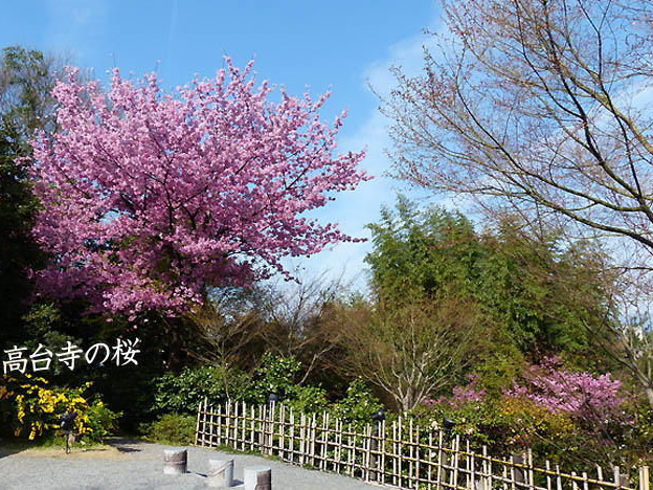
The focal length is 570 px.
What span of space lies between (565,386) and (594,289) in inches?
157

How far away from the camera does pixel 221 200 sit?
1172 cm

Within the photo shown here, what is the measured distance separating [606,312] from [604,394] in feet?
14.2

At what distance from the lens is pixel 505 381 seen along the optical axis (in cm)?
1406

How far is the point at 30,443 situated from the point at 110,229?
169 inches

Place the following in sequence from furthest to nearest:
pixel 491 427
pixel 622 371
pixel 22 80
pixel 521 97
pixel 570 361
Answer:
pixel 22 80, pixel 570 361, pixel 622 371, pixel 491 427, pixel 521 97

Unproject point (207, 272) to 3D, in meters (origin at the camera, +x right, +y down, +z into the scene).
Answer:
(-2.47, 0.58, 11.84)

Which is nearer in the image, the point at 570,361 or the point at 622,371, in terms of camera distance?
the point at 622,371

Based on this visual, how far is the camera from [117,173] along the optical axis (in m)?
11.1

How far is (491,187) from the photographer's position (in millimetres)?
6062

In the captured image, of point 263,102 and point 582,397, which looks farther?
point 263,102

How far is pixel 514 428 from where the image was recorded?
8607 millimetres

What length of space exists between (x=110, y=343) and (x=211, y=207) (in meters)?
3.73

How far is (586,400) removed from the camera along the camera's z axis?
8.25m

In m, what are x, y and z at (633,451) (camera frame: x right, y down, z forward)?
(4.27, 2.87, 7.93)

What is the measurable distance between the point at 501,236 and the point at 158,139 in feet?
23.2

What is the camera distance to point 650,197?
5721mm

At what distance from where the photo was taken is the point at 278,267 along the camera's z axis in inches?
478

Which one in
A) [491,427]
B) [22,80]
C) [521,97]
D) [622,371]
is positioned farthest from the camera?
[22,80]

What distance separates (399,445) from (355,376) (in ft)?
19.8

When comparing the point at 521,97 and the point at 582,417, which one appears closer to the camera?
the point at 521,97

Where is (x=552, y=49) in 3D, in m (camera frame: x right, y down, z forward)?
(2.19, -1.89, 5.54)

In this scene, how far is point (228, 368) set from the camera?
11426 mm
